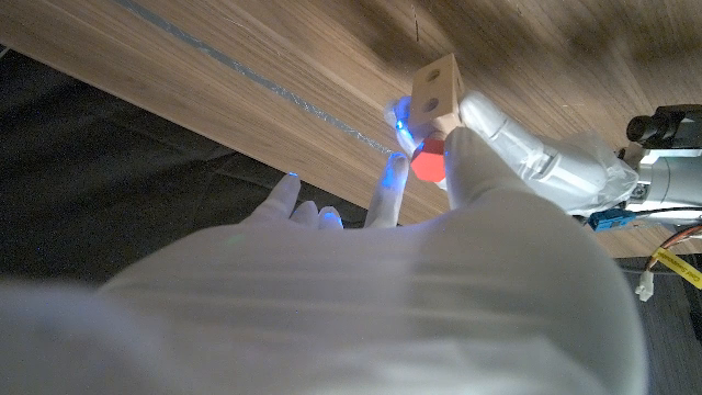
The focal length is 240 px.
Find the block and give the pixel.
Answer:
(438, 86)

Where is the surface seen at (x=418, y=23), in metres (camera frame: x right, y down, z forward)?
(0.068, -0.184, 0.267)

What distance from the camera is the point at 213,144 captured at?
55.7 cm

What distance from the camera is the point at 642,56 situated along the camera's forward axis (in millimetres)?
257

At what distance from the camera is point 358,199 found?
693 millimetres

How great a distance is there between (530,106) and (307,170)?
44.7 centimetres

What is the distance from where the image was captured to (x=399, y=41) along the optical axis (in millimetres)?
288

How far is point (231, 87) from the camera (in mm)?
400

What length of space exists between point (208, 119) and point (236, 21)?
239 mm

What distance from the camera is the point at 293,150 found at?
1.755ft

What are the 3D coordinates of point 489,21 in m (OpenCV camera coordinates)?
(0.139, -0.177, 0.253)

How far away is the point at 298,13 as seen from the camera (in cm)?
28.2

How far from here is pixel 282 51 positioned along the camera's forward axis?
0.33m

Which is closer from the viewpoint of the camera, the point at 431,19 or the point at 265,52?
the point at 431,19

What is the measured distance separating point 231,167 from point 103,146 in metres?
0.22

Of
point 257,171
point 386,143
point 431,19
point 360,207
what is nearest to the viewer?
point 431,19

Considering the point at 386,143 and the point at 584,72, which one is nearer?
the point at 584,72

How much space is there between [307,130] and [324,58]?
0.499 ft
